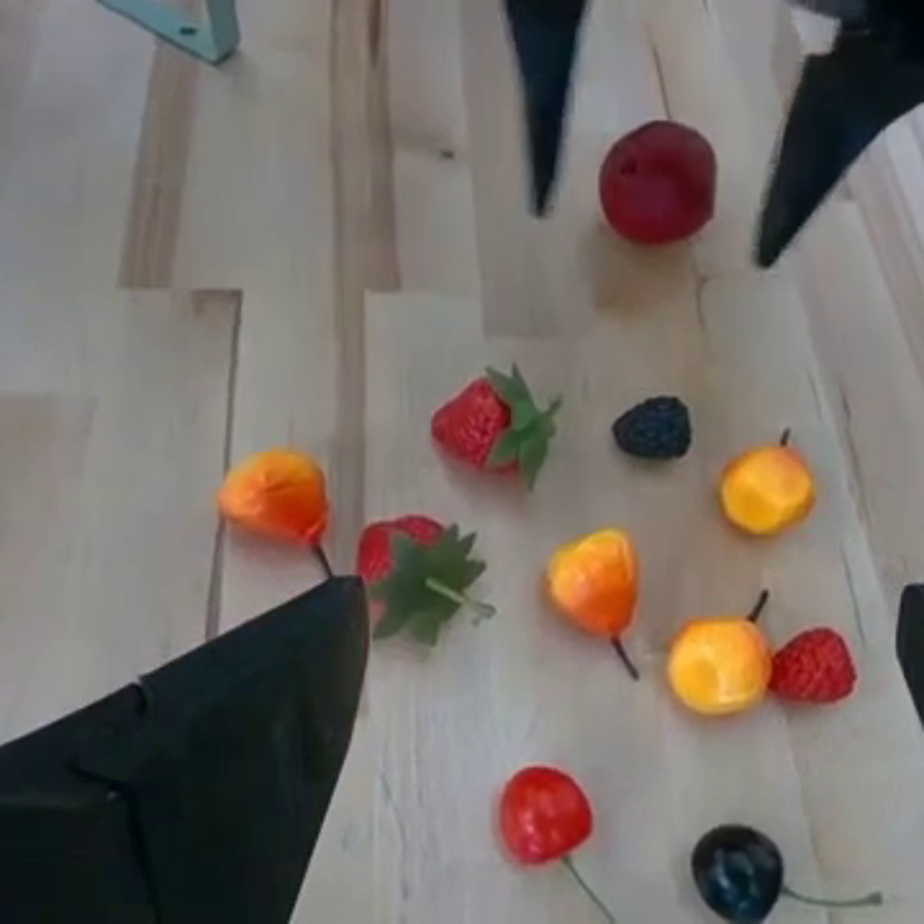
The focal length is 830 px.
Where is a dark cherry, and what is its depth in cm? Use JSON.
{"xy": [732, 868], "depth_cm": 22.5}
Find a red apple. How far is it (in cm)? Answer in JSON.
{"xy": [655, 178], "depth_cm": 31.2}
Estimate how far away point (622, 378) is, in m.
0.314
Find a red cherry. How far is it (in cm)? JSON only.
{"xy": [542, 814], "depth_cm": 22.3}
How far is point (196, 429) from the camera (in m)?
0.275
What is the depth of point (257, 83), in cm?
34.9
